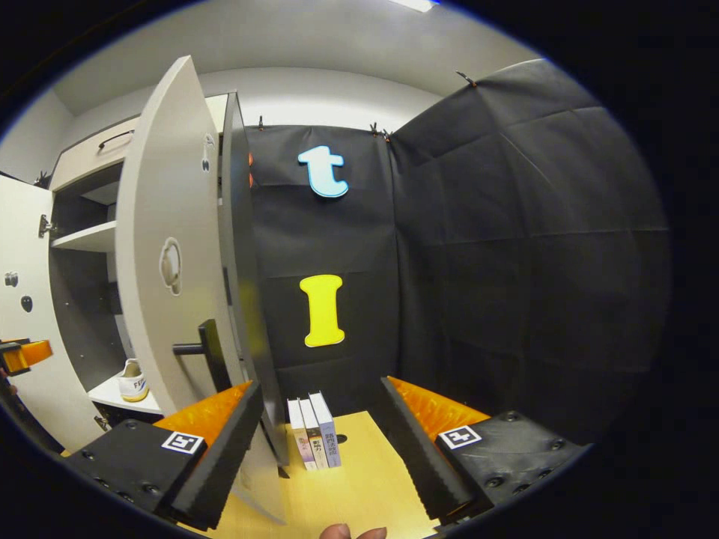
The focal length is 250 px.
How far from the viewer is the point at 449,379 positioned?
817 mm

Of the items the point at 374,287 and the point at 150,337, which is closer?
the point at 150,337

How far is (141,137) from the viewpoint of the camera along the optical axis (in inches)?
3.72

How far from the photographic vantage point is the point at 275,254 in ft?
2.867

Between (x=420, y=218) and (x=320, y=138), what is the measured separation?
0.622 metres

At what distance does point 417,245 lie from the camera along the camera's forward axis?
3.237ft

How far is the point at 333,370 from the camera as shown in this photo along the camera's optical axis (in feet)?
3.166

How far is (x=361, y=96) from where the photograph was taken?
1083mm

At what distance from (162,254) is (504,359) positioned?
835 mm

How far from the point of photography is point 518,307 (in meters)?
0.575

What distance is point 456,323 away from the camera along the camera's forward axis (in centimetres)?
80.7

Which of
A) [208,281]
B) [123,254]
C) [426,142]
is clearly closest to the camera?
[123,254]

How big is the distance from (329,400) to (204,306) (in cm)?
96.9

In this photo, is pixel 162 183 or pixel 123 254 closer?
pixel 123 254

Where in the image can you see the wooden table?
(359, 487)

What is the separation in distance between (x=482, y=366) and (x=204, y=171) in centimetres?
92.7

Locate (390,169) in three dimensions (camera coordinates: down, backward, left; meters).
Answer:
(-0.559, -1.097, -0.173)

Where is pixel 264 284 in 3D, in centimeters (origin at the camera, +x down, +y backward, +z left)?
(6.3, -85.5, 36.0)
